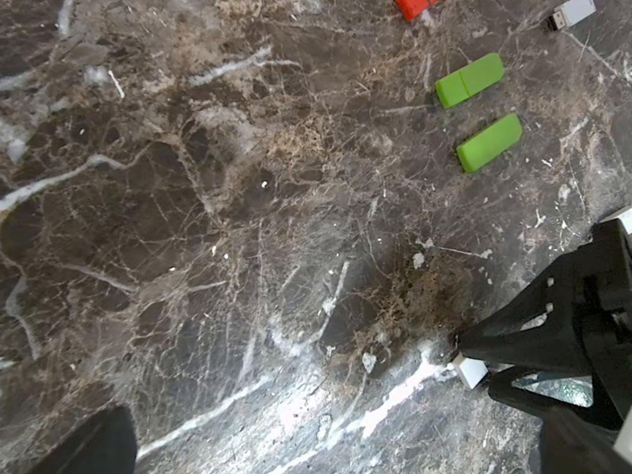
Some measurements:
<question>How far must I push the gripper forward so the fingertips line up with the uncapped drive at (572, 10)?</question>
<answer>Looks like 29.4 cm.</answer>
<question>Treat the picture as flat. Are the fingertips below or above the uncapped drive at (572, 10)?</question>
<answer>In the picture, the fingertips are below the uncapped drive at (572, 10).</answer>
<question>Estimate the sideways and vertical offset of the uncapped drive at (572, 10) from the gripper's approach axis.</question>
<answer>Move 19.2 cm right and 6.4 cm up.</answer>
